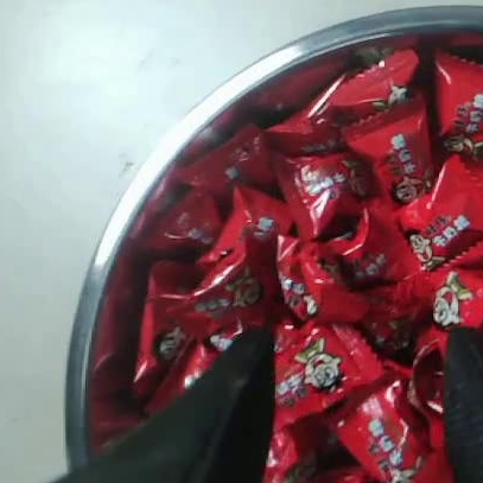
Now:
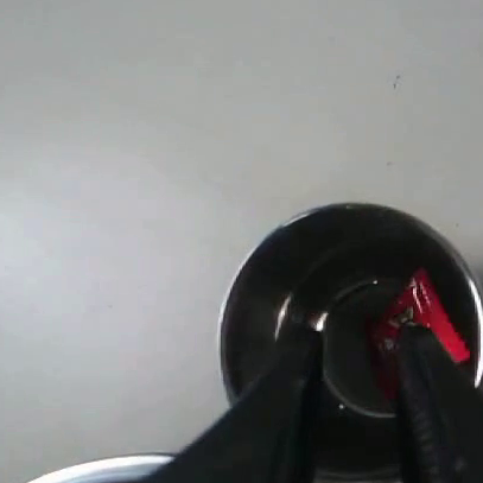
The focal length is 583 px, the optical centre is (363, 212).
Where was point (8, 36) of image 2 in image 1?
out of view
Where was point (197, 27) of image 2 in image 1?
out of view
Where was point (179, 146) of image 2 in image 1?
out of view
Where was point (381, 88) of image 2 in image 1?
out of view
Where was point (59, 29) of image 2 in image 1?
out of view
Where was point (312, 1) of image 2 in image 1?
out of view
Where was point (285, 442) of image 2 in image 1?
on the gripper
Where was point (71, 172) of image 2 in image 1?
out of view
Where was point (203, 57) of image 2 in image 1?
out of view
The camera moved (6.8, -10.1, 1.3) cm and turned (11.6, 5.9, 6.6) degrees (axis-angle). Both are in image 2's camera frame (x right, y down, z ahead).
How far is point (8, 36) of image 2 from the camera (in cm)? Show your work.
In image 1: out of view, so can't triangulate
Depth ≈ 28.2 cm
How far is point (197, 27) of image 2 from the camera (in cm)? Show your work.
In image 1: out of view, so can't triangulate
Depth ≈ 26.4 cm
